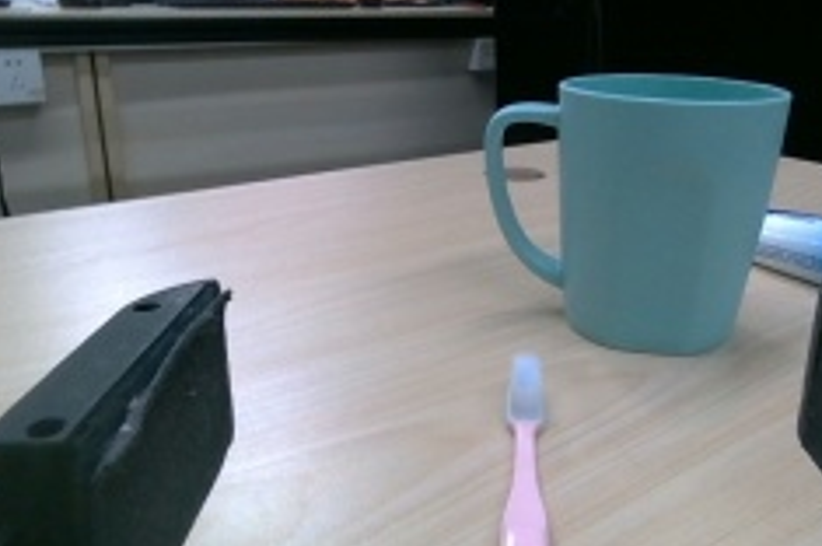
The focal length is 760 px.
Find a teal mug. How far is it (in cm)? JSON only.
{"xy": [669, 138], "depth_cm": 26.3}
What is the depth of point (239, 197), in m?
0.52
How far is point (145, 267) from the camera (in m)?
0.39
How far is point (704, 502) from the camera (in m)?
0.21
